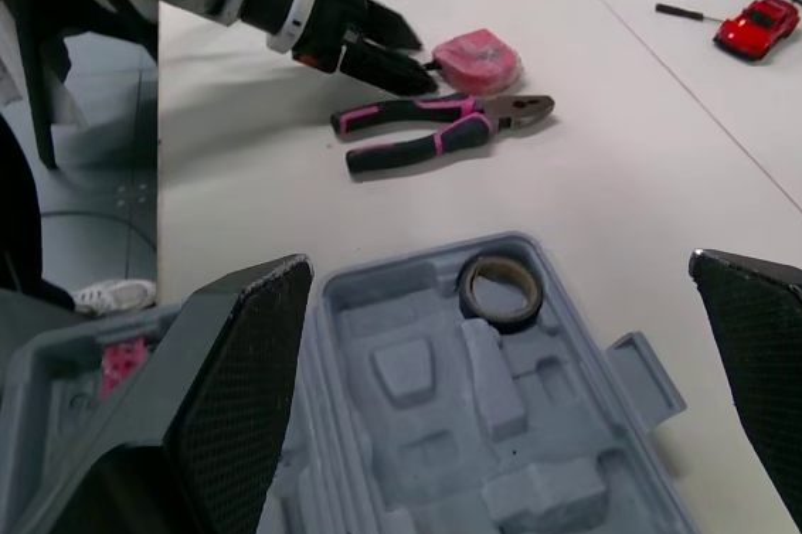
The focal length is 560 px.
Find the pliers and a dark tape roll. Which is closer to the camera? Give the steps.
Pliers: pixel (473, 119), depth: about 37.4 cm
Dark tape roll: pixel (492, 267), depth: about 30.1 cm
Comparison: 30.1 < 37.4
Answer: dark tape roll
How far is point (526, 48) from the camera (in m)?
0.463
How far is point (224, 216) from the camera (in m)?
0.325
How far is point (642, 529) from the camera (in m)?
0.222
